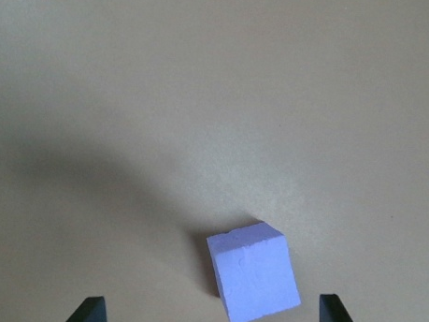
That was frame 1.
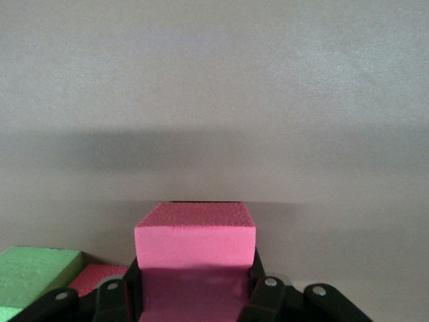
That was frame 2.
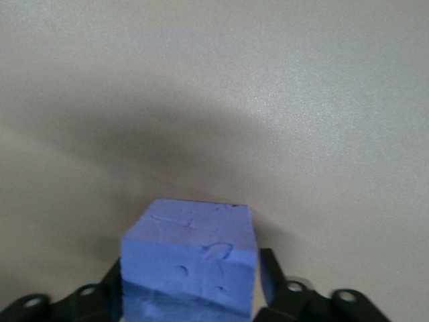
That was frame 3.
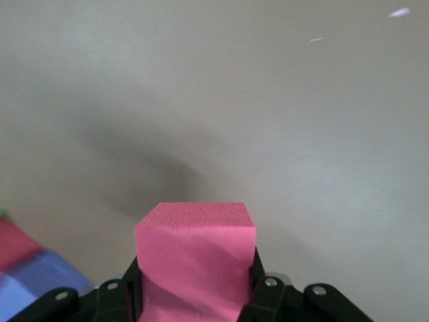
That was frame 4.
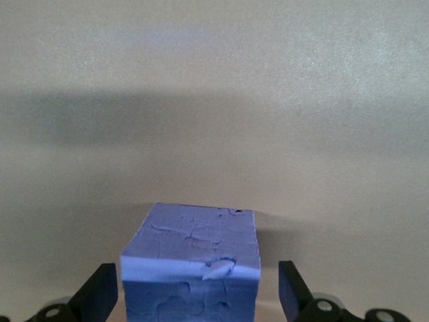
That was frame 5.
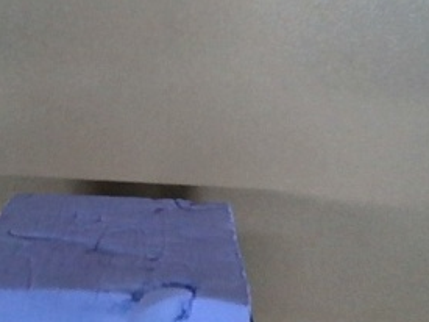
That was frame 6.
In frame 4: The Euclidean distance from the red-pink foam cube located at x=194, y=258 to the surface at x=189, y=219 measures 2.0 cm.
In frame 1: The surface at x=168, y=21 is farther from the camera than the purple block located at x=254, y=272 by 4.5 cm.
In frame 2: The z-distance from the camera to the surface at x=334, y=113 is 16.9 cm.
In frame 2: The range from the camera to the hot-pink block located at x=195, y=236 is 12.2 cm.
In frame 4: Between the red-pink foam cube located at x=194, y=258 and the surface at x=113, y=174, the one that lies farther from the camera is the surface at x=113, y=174.
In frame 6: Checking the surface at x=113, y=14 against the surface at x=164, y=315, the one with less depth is the surface at x=164, y=315.
